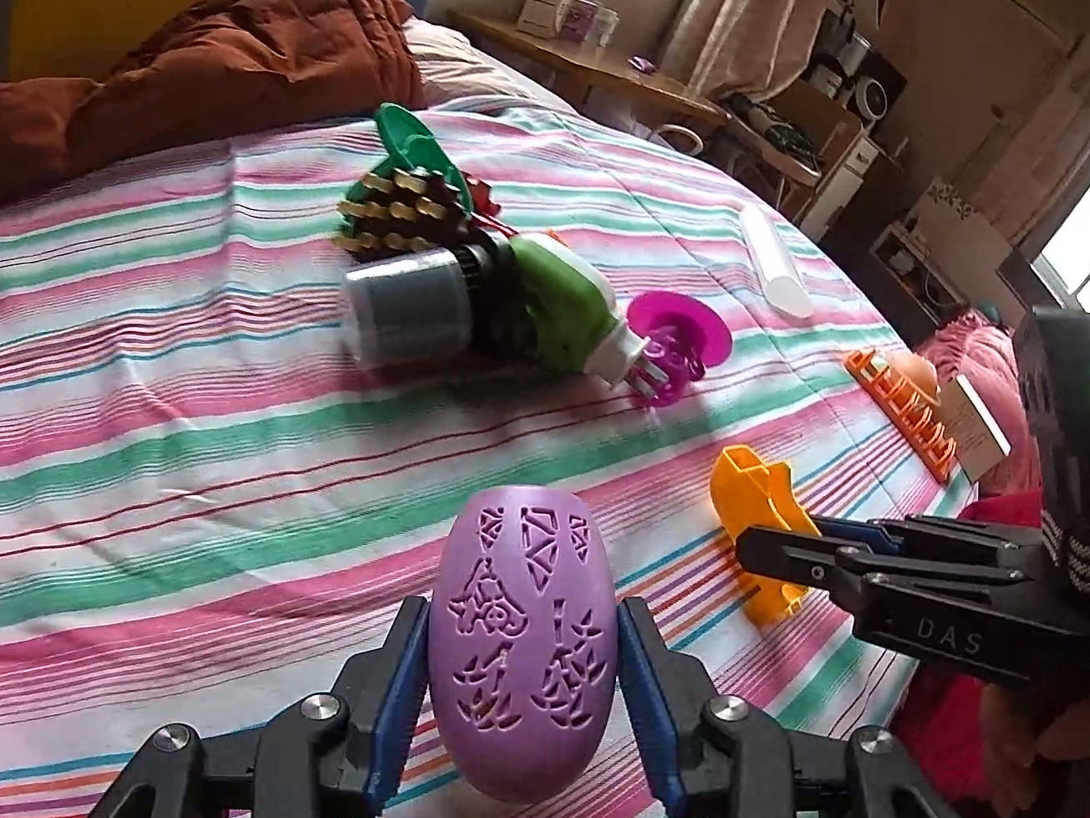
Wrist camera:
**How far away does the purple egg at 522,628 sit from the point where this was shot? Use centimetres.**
about 10.0 centimetres

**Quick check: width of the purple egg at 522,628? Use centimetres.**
about 3.9 centimetres

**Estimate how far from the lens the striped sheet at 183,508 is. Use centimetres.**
about 13.9 centimetres

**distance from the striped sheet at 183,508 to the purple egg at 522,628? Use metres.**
about 0.118 metres

